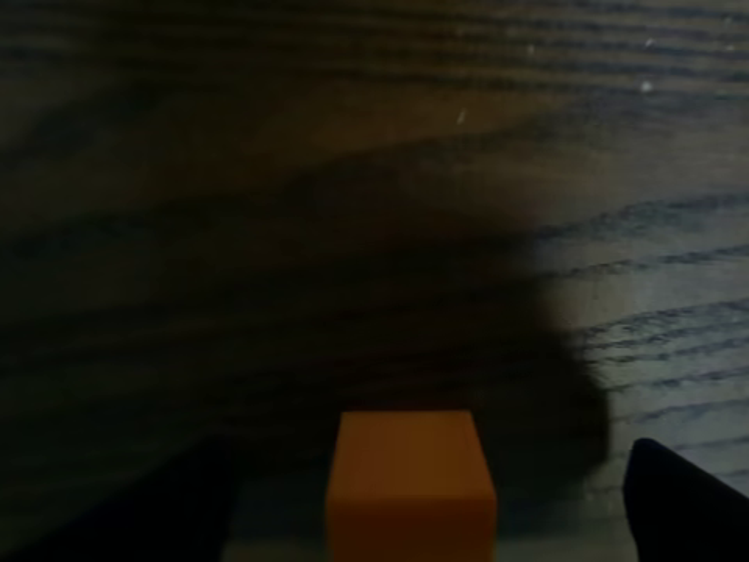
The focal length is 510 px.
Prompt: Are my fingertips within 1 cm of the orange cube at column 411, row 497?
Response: No

